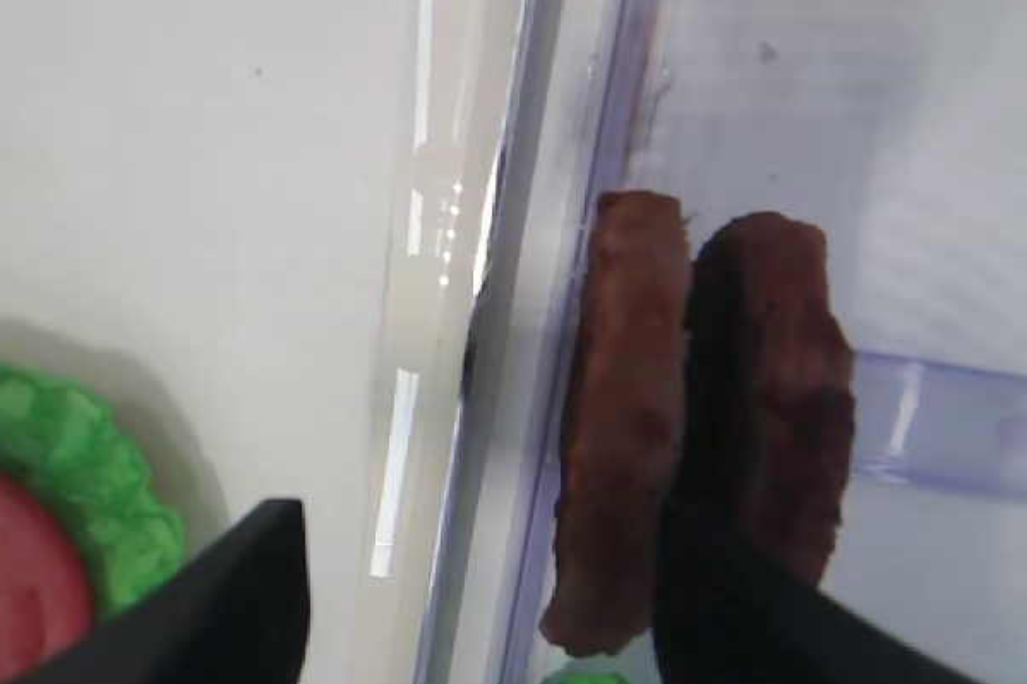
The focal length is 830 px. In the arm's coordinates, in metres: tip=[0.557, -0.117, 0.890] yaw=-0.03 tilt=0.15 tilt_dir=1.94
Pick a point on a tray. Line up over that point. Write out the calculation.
Tray: pixel (429, 342)
Going straight down, the gripper lands at: (500, 382)
Error right in the picture: about -0.018 m
Error up in the picture: about 0.010 m
Picture right, in the arm's axes = (cos(yaw), sin(yaw)) = (cos(-0.03), sin(-0.03)) = (1.000, -0.030)
Picture up, in the arm's axes = (-sin(yaw), cos(yaw)) = (0.030, 1.000)
Move = error right * picture right + error up * picture up = -0.018 * (1.000, -0.030) + 0.010 * (0.030, 1.000) = (-0.018, 0.011) m
New position = tip + move = (0.557, -0.117) + (-0.018, 0.011) = (0.539, -0.106) m
Distance to move = sqrt((-0.018)^2 + 0.011^2) = 0.021 m
Lined up before the move (within 0.02 m)? 0.021 >= 0.02, so no
